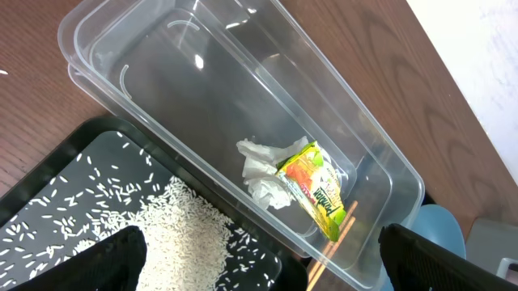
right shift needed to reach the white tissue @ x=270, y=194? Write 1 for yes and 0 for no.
1
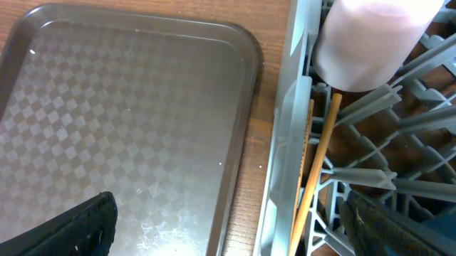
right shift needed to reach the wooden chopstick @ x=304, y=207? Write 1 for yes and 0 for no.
1
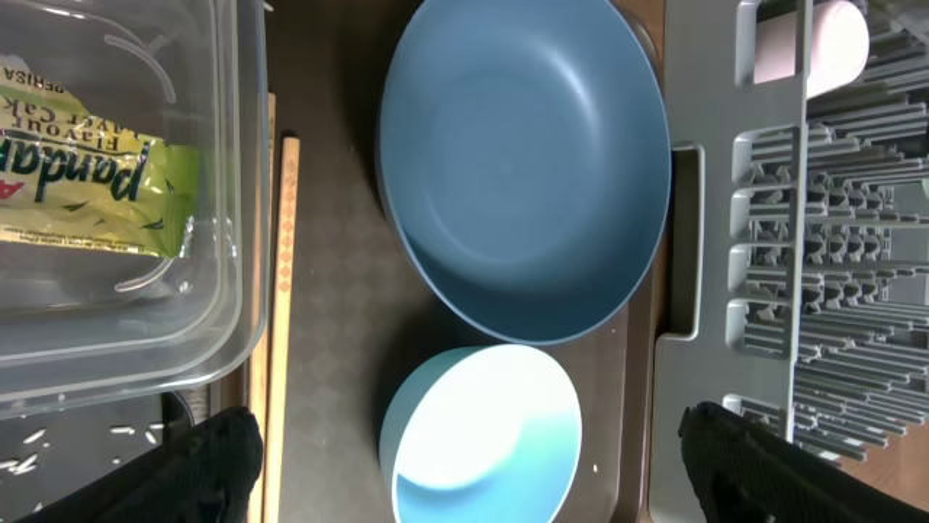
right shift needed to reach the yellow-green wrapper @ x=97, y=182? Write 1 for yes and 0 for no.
0
